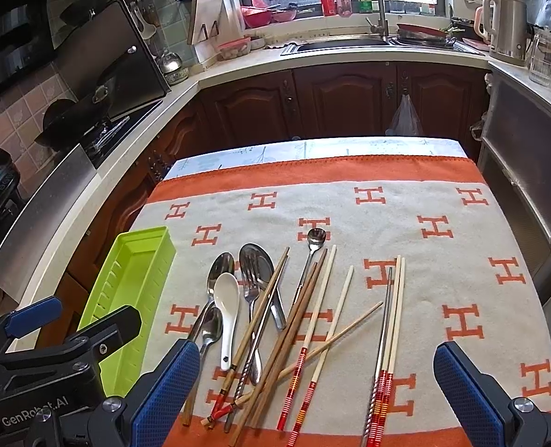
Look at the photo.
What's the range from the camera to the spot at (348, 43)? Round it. 100 centimetres.
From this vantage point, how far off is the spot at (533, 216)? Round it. 58 centimetres.
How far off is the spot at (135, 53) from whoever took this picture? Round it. 78 centimetres.
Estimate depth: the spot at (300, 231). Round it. 41 centimetres.
